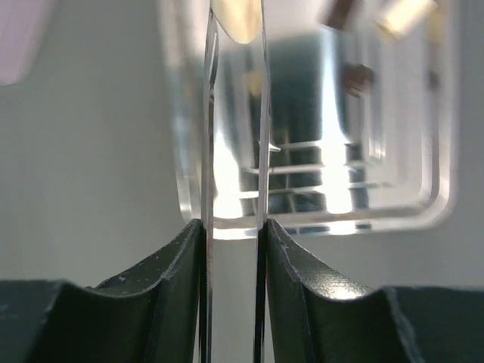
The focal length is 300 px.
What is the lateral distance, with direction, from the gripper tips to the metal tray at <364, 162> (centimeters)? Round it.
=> right by 12
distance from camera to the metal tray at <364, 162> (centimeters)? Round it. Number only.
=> 29
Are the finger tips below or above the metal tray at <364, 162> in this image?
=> below
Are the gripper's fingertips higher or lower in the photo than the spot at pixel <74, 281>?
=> higher
